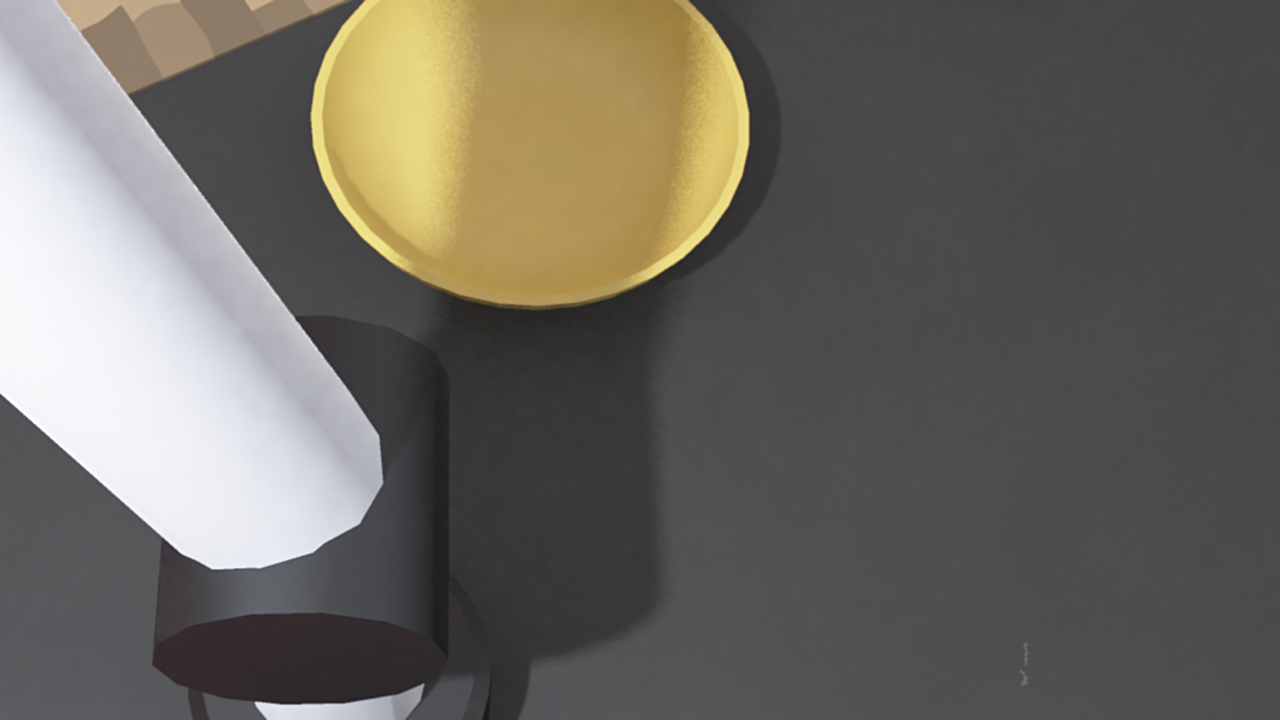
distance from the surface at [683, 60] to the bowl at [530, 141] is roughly 53 mm
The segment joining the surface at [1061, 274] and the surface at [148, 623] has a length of 286 mm.
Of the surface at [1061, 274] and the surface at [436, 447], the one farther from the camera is the surface at [1061, 274].
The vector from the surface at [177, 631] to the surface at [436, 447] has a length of 63 mm.
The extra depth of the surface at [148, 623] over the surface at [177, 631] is 155 mm.
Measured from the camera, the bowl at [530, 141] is 584 mm away.
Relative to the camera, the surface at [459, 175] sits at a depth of 576 mm.
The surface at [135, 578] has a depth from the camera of 515 mm.
